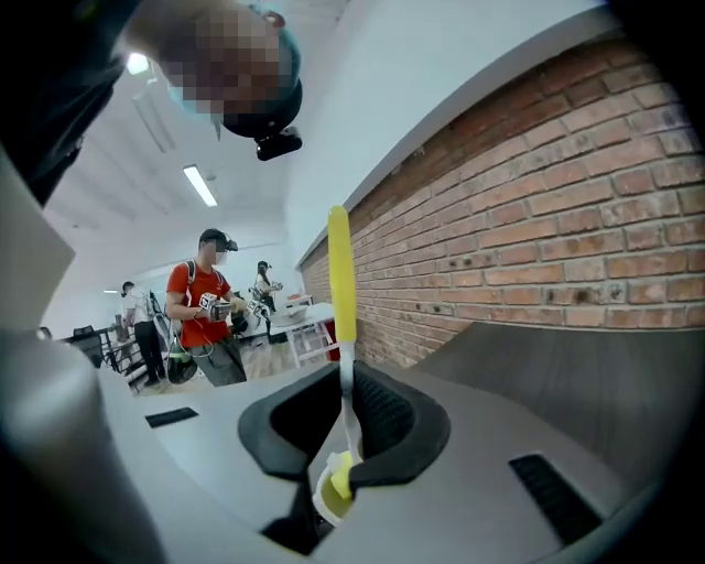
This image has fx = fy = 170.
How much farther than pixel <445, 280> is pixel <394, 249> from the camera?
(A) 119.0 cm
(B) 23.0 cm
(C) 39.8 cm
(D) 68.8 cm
B
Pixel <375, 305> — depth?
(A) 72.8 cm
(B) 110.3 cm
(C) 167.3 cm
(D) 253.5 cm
B
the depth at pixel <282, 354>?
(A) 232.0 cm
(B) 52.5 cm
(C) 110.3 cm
A
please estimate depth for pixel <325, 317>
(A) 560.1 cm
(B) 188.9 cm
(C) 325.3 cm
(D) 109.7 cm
D
